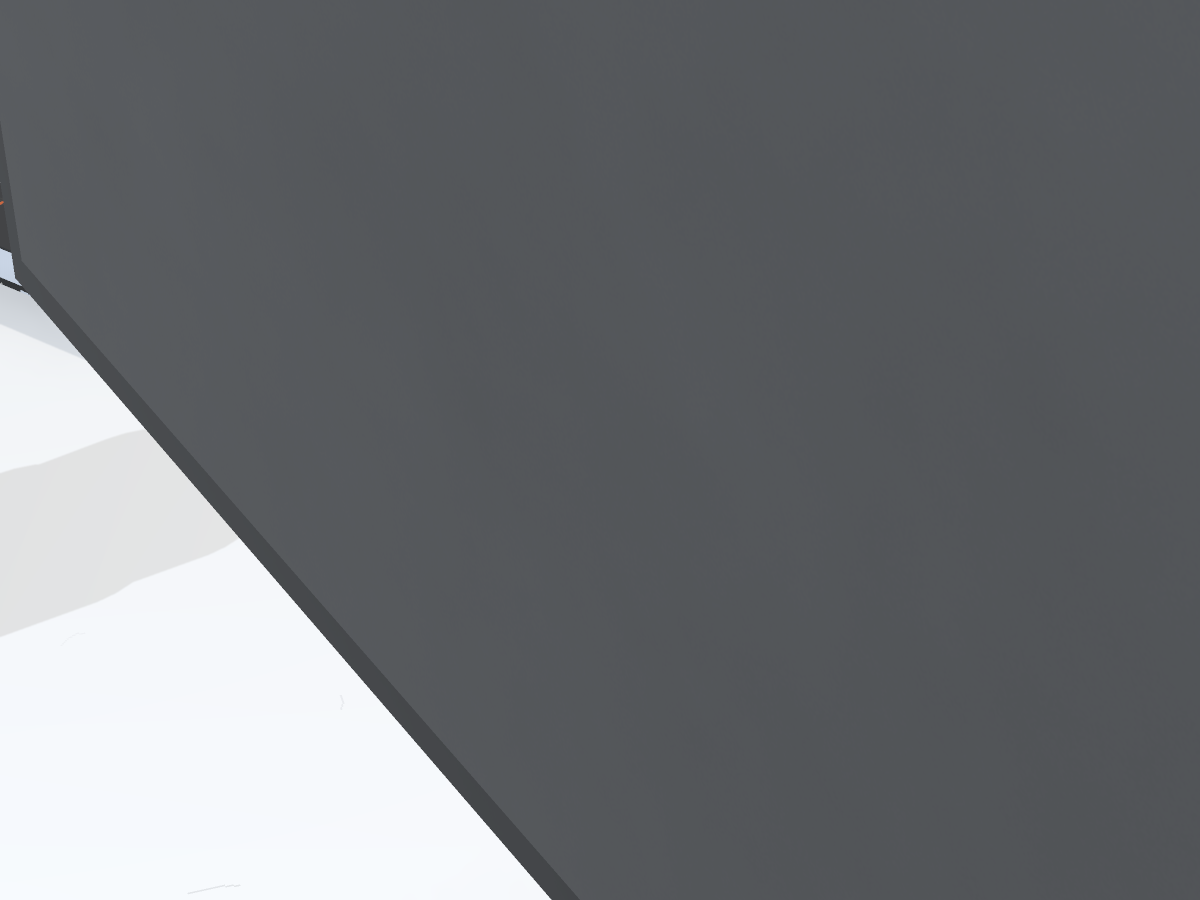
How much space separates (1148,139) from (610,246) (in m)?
0.140

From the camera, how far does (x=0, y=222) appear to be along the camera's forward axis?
0.960 metres

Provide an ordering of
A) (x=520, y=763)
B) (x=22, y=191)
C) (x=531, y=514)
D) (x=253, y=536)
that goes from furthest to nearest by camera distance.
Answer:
(x=22, y=191) → (x=253, y=536) → (x=520, y=763) → (x=531, y=514)

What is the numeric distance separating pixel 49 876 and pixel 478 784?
0.200 meters

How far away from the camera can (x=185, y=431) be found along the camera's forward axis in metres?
0.670

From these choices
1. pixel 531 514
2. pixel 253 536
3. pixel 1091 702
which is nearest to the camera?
pixel 1091 702

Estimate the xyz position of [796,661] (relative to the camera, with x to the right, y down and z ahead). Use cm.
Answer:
(3.2, 3.4, 44.3)

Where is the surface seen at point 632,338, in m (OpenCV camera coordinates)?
(0.005, -0.019, 0.453)

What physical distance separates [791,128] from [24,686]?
0.465 meters

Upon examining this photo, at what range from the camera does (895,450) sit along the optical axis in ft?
1.296

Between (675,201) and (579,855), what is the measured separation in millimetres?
173

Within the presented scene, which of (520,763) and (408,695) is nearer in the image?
(520,763)

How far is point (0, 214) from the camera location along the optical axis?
96.4 centimetres

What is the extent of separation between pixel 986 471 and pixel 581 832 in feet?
0.626

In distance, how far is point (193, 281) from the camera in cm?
62.8

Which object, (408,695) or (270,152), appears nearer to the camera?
(270,152)

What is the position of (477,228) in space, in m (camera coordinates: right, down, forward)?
(-0.022, -0.040, 0.489)

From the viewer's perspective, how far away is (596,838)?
53.8 cm

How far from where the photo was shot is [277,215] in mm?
569

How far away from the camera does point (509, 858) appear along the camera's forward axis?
0.742 m

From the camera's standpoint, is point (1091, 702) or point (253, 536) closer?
point (1091, 702)

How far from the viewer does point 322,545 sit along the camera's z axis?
2.016 feet

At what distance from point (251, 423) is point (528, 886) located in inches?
6.86
